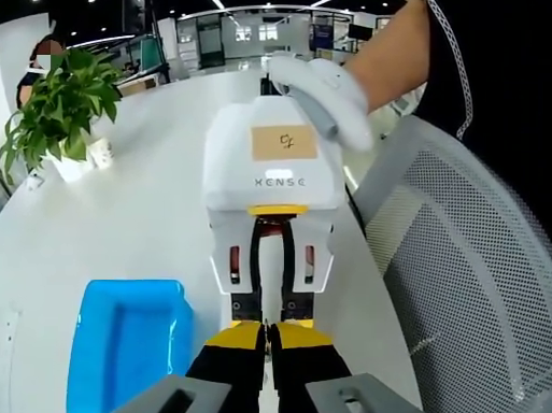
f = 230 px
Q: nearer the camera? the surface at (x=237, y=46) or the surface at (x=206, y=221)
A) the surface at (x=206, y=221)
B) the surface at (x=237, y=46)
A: A) the surface at (x=206, y=221)
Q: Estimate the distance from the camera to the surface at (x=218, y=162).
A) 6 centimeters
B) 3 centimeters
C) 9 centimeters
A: C) 9 centimeters
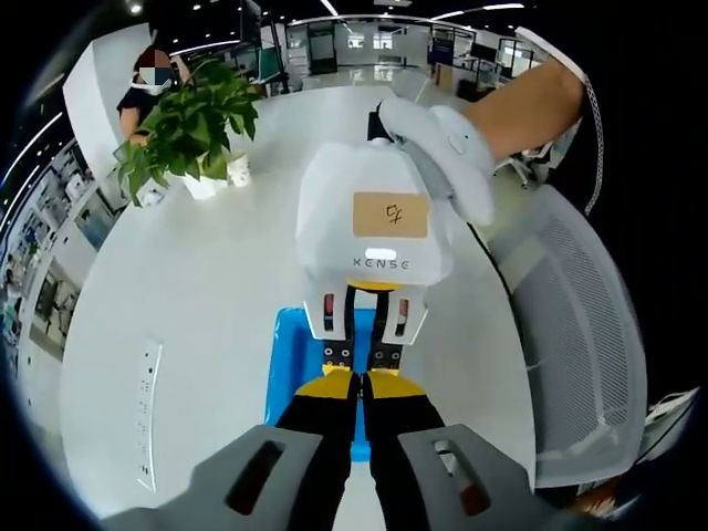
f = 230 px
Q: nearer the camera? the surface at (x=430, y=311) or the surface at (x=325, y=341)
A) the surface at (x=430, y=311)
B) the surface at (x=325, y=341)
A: B) the surface at (x=325, y=341)
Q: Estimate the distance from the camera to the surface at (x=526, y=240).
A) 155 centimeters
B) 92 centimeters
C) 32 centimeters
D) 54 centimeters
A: C) 32 centimeters
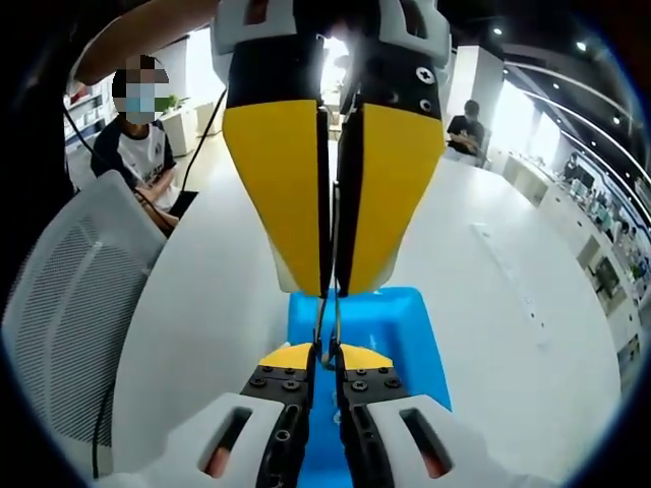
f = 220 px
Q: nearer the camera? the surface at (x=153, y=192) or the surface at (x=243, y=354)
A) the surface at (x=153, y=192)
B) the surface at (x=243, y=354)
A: B) the surface at (x=243, y=354)
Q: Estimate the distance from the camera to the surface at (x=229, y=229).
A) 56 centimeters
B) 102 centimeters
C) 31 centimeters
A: C) 31 centimeters
